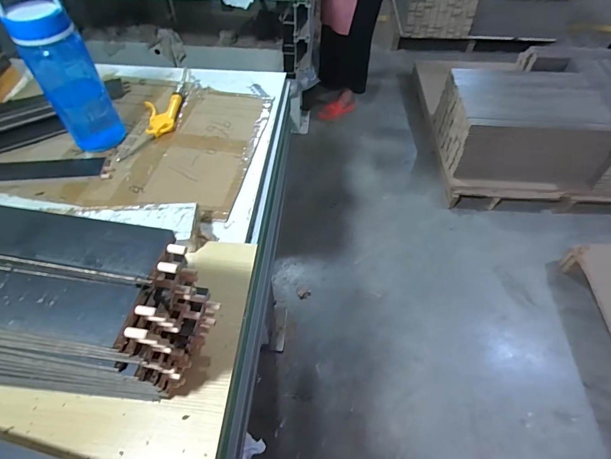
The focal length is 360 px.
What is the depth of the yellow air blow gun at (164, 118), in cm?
82.5
